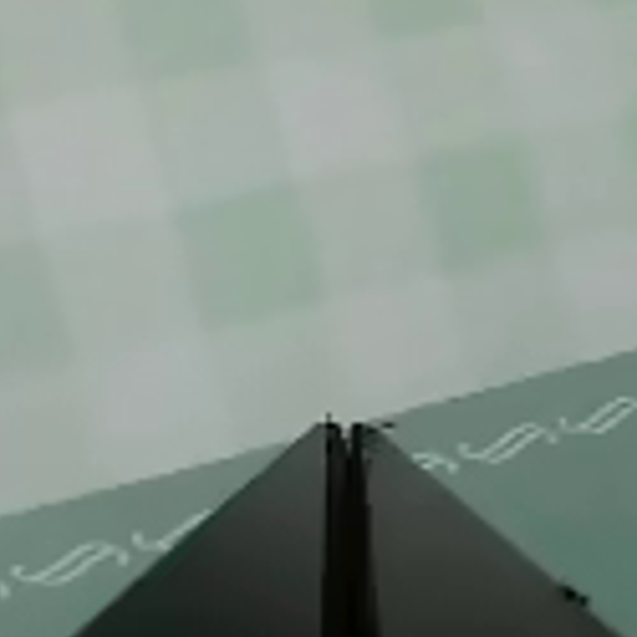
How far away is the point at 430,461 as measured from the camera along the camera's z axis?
0.385 meters

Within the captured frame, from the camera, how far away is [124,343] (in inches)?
14.61

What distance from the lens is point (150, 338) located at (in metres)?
0.373

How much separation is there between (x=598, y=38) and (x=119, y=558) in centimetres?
23.4

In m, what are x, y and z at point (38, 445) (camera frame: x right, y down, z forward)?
(-0.082, 0.037, 0.363)

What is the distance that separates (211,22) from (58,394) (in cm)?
12.7

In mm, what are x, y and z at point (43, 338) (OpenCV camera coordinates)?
(-81, 6, 367)

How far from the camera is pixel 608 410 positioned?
399mm

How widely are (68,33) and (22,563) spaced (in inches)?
6.33

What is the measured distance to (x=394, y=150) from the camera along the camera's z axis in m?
0.396

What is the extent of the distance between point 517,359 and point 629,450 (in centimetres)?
4.8

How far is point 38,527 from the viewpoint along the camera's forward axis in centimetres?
36.1

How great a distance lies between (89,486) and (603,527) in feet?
0.535

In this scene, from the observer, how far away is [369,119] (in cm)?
39.6

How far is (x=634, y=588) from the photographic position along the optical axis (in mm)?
394

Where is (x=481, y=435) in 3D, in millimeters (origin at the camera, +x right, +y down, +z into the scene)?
(52, 37, 390)

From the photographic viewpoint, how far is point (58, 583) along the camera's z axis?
0.360 m

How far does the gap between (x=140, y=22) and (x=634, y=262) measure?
7.08 inches
